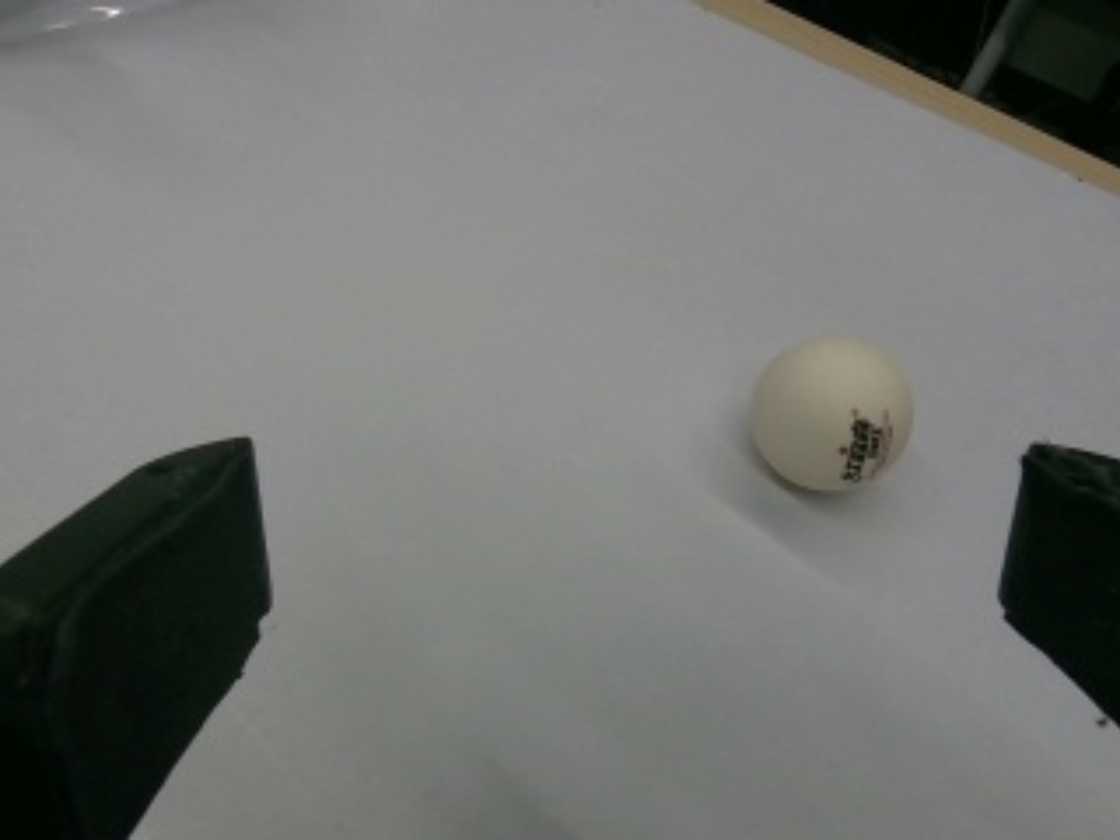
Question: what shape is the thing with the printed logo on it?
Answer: round, like a sphere

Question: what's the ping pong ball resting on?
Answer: a white flat surface

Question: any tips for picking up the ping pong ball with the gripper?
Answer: grip gently so it doesn't dent or roll away

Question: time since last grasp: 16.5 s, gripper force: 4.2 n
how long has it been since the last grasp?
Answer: it's been 16.5 seconds since the last grasp.

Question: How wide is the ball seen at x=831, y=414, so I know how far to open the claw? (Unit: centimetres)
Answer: 3.8

